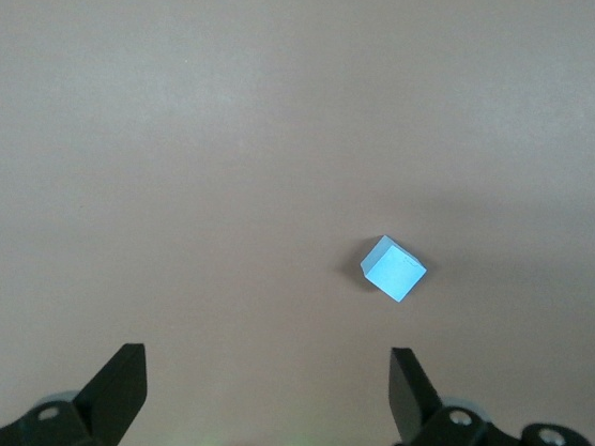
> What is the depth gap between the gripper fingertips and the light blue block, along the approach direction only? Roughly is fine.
40 centimetres
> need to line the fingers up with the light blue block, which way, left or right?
right
